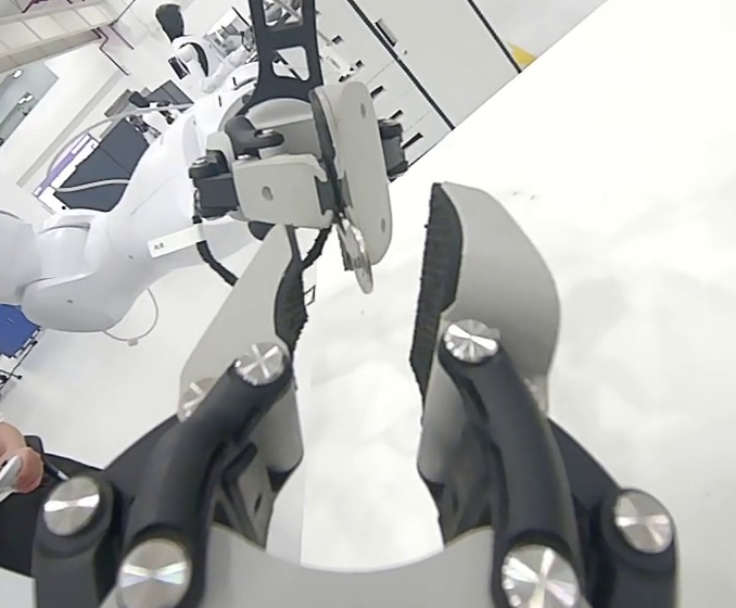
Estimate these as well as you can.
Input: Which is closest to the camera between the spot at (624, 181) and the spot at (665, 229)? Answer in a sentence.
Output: Of the spot at (665, 229) and the spot at (624, 181), the one nearer the lens is the spot at (665, 229).
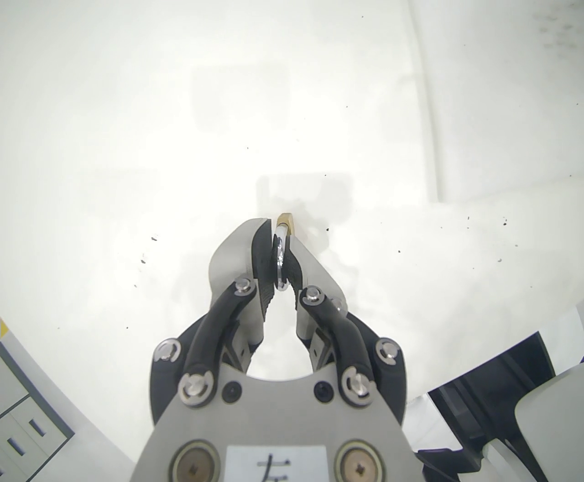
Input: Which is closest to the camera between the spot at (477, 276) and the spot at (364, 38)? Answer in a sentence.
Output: Of the spot at (364, 38) and the spot at (477, 276), the one nearer the lens is the spot at (364, 38).
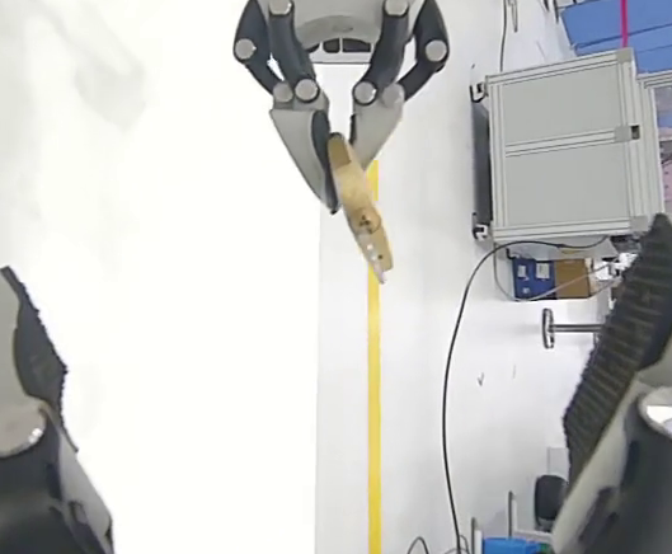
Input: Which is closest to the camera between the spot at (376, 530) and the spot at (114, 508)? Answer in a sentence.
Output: Of the spot at (114, 508) and the spot at (376, 530), the one nearer the lens is the spot at (114, 508).
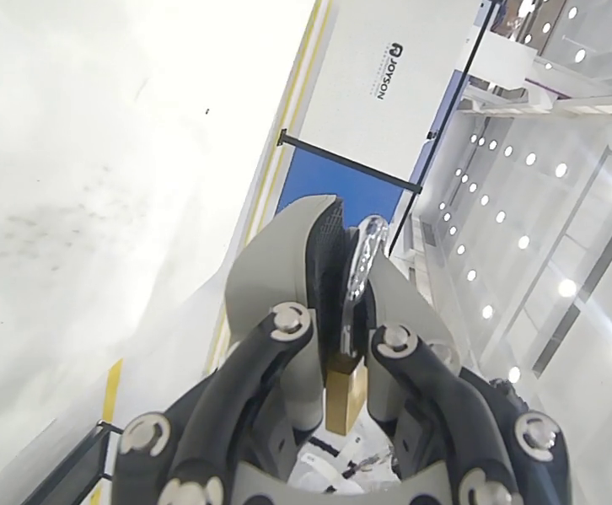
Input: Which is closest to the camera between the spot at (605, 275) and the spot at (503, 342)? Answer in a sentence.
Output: Of the spot at (503, 342) and the spot at (605, 275), the one nearer the lens is the spot at (605, 275).
